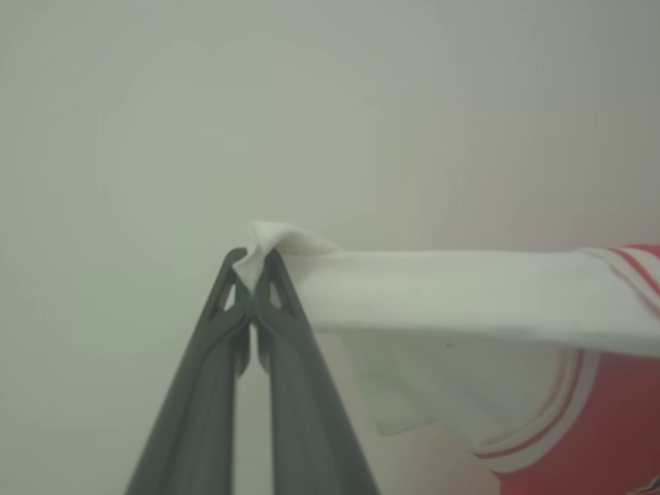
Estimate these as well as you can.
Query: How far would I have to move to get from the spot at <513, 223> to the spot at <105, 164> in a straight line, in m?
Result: roughly 0.302 m
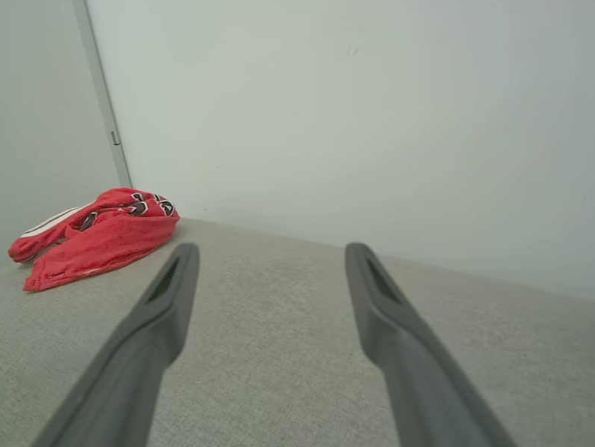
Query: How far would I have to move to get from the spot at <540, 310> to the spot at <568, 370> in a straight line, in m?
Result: roughly 0.089 m
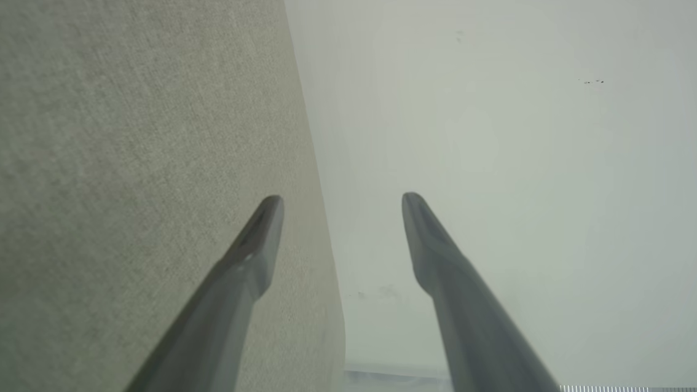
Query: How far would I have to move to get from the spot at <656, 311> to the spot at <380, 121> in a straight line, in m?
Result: roughly 0.905 m
